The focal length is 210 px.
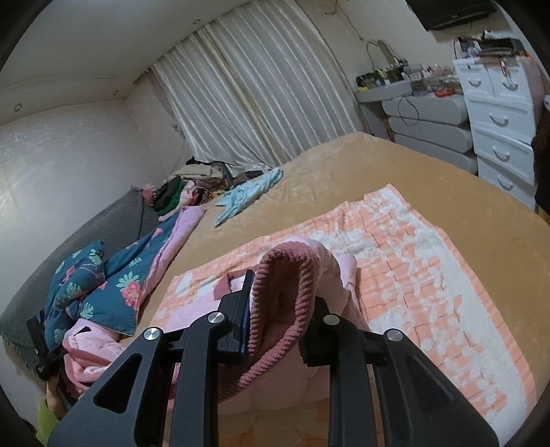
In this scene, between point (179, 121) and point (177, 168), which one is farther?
point (177, 168)

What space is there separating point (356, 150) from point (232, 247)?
0.856 m

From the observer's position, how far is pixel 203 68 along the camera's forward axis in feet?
6.890

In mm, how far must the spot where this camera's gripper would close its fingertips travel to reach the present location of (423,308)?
304

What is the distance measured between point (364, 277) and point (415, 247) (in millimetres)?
133

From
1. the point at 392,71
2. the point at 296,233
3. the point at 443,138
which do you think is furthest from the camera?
the point at 392,71

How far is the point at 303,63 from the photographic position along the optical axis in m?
2.059

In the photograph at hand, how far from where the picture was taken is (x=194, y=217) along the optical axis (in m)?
1.552

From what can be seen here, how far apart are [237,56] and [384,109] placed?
1.904 meters

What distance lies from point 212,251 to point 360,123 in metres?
2.521

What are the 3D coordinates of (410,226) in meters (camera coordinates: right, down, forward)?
(0.330, 0.001, 0.433)

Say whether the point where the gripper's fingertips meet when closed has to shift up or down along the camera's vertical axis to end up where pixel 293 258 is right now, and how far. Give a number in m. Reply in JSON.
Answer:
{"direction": "up", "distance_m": 0.025}

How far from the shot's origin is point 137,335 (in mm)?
668

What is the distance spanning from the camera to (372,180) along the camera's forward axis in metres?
0.715

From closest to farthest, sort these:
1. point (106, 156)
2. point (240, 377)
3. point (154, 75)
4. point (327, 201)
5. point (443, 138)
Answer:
point (240, 377), point (327, 201), point (443, 138), point (106, 156), point (154, 75)

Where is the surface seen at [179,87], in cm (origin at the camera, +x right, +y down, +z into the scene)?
(-127.8, -189.0, 221.3)

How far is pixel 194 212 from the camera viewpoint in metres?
1.595

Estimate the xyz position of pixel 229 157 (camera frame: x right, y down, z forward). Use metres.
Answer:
(-0.597, -0.926, 2.711)

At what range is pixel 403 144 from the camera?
173.9cm

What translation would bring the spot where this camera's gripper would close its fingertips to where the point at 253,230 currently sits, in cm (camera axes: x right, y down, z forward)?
(-8.7, -1.8, 78.5)

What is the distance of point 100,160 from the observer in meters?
1.802

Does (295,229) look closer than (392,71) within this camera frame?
Yes

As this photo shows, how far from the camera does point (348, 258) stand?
0.410 m

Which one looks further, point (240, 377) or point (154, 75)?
point (154, 75)

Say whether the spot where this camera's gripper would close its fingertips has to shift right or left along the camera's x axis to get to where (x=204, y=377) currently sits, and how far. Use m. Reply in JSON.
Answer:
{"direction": "left", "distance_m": 0.022}

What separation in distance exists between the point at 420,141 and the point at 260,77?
2.009 metres

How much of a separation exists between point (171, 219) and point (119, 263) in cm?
56.6
